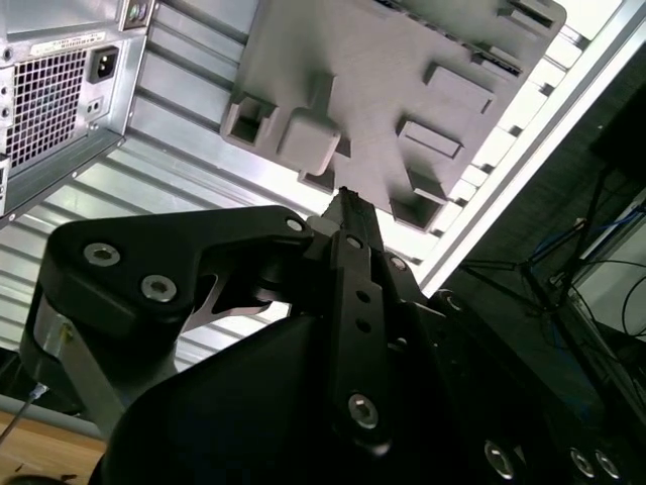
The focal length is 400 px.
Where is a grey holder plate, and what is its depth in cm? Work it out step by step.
Position in the image: (375, 98)
Edge pixels: (254, 20), (498, 120)
Size in the image = √((498 - 254)² + (120 - 20)²) = 264 px
Real size ≈ 21.7 cm
Depth = focal length · real size / size in the image = 400 · 21.7 / 264 = 32.9 cm
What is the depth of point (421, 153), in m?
0.359
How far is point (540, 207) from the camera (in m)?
1.306
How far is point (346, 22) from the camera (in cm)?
30.7
